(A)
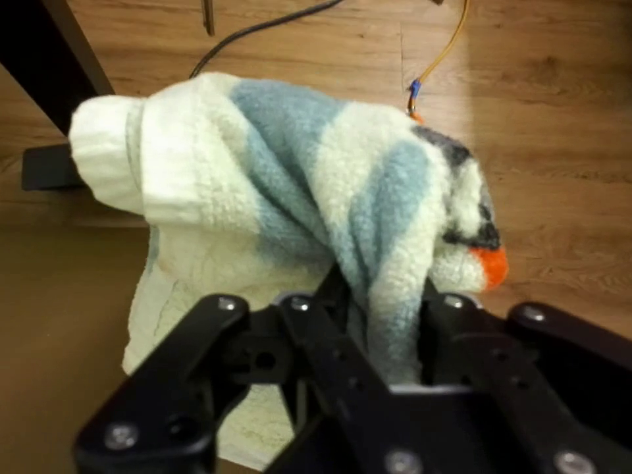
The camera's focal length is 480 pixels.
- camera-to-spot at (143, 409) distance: 8.9 cm.
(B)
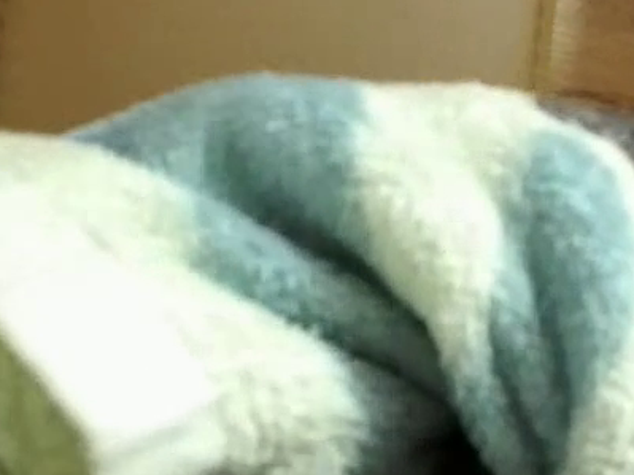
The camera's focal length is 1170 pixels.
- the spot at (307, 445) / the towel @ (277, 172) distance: 3.5 cm.
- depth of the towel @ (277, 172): 14.9 cm.
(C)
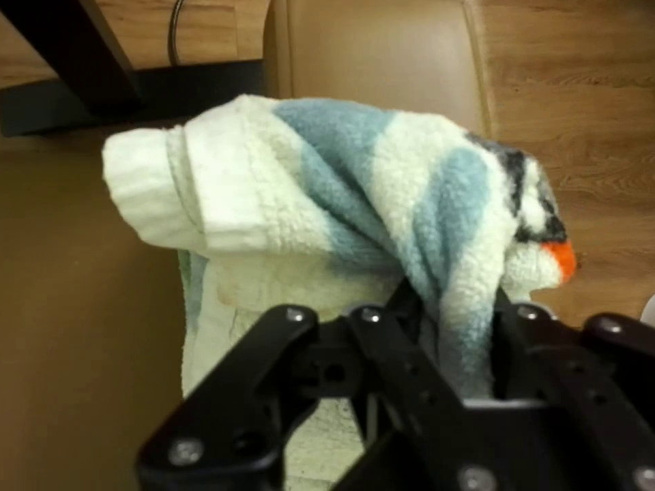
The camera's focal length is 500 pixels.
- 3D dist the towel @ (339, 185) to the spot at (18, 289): 35.8 cm.
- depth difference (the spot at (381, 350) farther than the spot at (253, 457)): 2.2 cm.
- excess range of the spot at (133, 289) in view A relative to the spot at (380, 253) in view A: 28.5 cm.
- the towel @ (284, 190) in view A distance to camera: 15.2 cm.
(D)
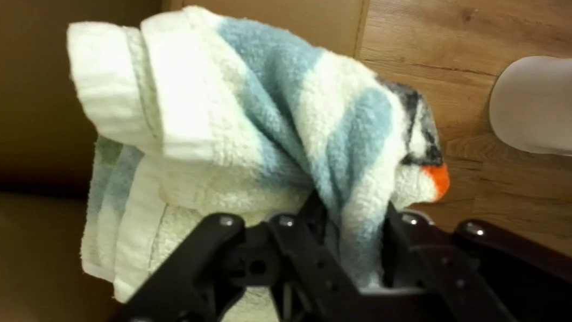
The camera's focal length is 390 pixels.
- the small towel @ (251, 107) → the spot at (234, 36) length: 3.0 cm.
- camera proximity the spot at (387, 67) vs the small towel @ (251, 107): The small towel @ (251, 107).
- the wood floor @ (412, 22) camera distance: 92.5 cm.
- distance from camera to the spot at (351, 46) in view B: 19.8 cm.
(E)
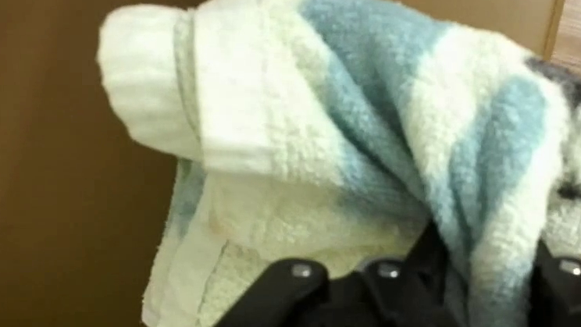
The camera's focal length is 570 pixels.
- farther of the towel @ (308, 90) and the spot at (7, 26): The spot at (7, 26).
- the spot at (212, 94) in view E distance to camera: 15.5 cm.
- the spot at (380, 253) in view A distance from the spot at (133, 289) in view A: 34.2 cm.
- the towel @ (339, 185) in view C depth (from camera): 15.1 cm.
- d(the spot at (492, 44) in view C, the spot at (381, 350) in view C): 104.7 cm.
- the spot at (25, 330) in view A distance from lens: 40.7 cm.
